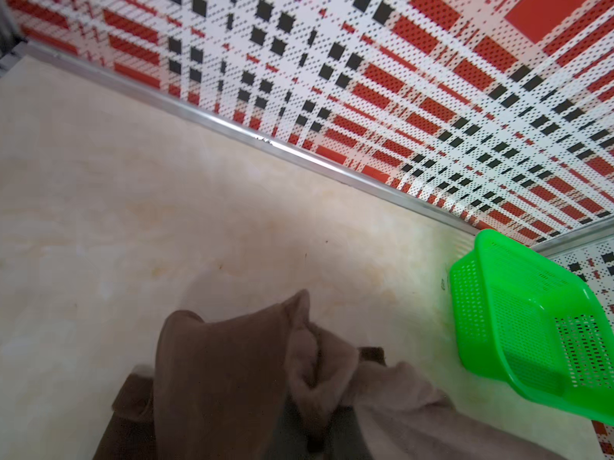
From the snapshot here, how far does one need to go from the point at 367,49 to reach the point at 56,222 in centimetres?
44.5

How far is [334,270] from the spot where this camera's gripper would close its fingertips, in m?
0.328

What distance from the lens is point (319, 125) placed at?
493 millimetres

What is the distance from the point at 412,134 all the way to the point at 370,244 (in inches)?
8.58

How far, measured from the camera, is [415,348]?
42.3 centimetres

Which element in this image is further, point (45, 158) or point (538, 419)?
point (538, 419)

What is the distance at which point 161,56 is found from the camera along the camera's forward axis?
15.85 inches

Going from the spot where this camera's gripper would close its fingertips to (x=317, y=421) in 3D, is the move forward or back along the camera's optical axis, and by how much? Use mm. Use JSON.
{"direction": "back", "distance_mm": 27}

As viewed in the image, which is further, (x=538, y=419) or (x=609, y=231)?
(x=609, y=231)

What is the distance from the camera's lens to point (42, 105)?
339mm

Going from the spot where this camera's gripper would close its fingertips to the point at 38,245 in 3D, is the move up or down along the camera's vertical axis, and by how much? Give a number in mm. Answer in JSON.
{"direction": "up", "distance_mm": 34}

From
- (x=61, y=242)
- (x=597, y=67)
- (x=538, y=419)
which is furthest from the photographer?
(x=538, y=419)

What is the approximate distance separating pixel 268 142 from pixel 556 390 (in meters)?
0.756

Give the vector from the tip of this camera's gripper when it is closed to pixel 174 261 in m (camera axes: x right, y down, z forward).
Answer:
(-0.168, -0.013, 0.232)

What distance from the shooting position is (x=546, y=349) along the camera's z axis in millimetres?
560

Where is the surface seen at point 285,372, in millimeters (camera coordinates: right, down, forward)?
(-7, 43, 83)

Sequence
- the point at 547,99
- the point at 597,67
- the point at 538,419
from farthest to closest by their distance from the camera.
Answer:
the point at 538,419
the point at 547,99
the point at 597,67

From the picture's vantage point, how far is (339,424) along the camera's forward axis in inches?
2.56

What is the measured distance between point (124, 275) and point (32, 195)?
5.14 inches

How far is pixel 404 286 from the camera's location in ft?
1.536

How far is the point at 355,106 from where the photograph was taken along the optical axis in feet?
1.492

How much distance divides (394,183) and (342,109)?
22.4 centimetres

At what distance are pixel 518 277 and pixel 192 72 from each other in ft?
2.481

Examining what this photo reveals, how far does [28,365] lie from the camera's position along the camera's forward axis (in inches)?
9.55

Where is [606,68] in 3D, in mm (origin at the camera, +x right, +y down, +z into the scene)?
(430, -218, 356)

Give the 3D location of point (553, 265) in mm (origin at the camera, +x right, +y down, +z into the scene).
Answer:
(530, 70, 539)

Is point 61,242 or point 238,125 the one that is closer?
point 61,242
